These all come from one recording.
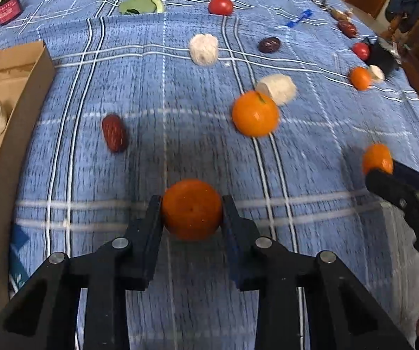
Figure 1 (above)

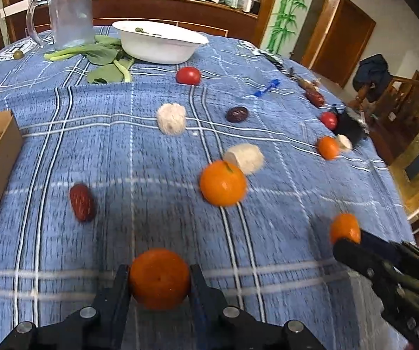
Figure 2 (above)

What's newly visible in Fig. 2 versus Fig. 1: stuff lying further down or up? Up.
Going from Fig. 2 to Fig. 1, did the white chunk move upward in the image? Yes.
